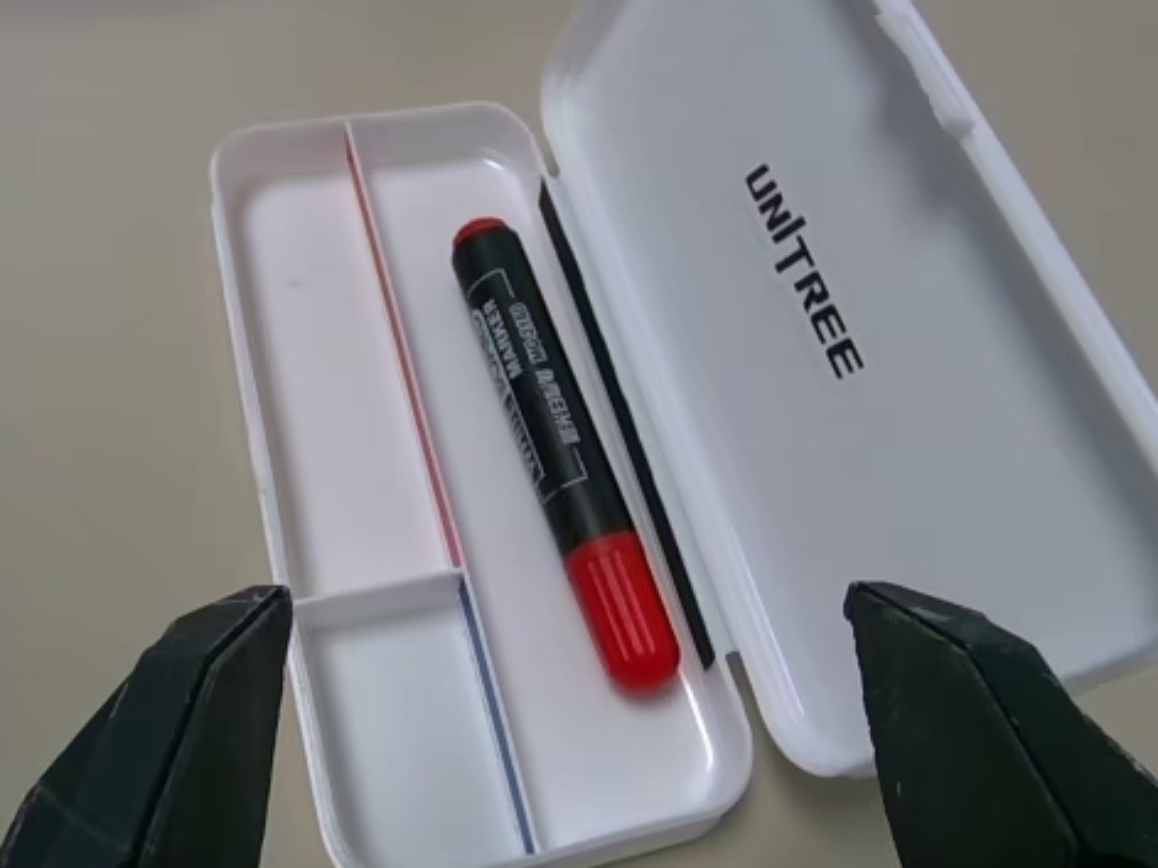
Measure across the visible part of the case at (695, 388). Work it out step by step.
True span ≈ 15.7 cm
Edge pixels: (271, 554), (1061, 245)
Span in the image = √((1061 - 271)² + (554 - 245)²) = 848 px
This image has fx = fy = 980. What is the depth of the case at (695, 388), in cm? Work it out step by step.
Distance = focal length × true span / span in the image = 980 × 15.7 / 848 = 18.1 cm
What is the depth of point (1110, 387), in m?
0.139
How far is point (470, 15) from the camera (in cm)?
29.8
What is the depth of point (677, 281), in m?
0.226
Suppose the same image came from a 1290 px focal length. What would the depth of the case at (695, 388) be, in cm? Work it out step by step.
Distance = focal length × true span / span in the image = 1290 × 15.7 / 848 = 23.9 cm
